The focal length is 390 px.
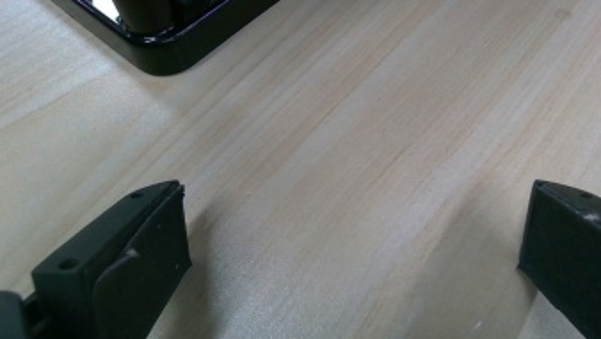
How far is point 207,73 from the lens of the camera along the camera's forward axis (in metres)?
0.132

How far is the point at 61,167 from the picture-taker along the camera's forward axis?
4.59 inches

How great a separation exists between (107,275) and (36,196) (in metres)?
0.069

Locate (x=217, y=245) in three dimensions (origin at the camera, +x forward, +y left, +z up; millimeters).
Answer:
(104, 22, -21)

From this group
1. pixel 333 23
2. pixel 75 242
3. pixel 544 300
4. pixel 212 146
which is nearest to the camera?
pixel 75 242

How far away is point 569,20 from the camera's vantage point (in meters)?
0.142

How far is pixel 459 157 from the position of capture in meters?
0.115

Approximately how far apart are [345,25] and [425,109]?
0.148ft

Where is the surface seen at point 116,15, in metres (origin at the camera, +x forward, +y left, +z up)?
(0.127, 0.059, 0.050)

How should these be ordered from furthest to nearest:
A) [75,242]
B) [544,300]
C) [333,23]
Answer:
1. [333,23]
2. [544,300]
3. [75,242]

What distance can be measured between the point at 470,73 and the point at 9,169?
0.487ft

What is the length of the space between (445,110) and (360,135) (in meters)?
0.030

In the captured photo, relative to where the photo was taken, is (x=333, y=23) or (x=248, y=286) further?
(x=333, y=23)

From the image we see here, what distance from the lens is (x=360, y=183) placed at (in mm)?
112

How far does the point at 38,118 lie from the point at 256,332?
0.318 feet

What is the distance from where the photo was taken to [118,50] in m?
0.135

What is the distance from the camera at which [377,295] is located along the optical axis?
97mm

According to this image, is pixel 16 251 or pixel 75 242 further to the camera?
pixel 16 251

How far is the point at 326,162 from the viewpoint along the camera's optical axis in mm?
116

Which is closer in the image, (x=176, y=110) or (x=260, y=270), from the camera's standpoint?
(x=260, y=270)

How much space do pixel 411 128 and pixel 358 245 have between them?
0.139 ft

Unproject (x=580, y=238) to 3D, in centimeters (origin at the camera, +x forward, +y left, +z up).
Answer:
(6.9, -5.2, -1.3)

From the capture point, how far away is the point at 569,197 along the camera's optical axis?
75 mm
